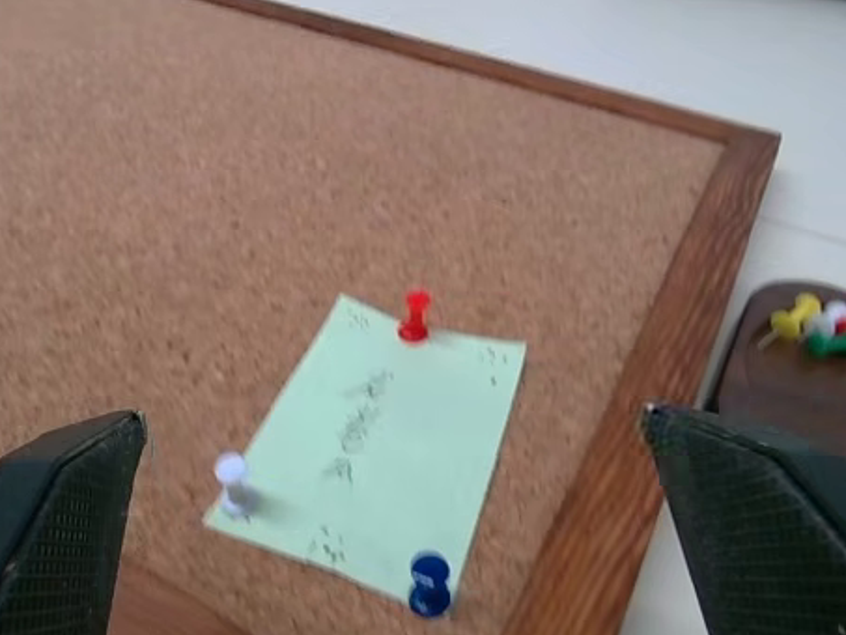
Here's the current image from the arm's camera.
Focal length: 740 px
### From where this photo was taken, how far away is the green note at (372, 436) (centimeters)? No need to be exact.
16 cm

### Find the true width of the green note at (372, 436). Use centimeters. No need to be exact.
5 cm

